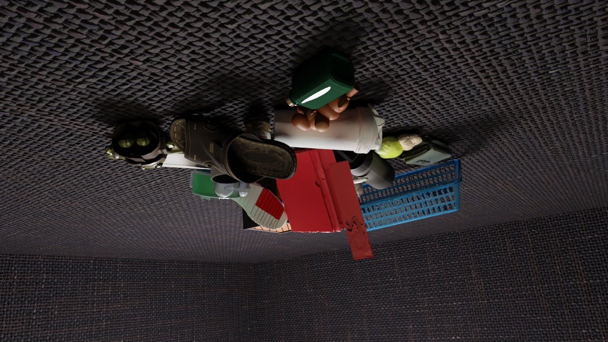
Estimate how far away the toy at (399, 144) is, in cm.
106.9
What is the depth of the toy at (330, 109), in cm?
78.2
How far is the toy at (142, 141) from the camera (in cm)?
90.3
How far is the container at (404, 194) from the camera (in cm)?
125.1
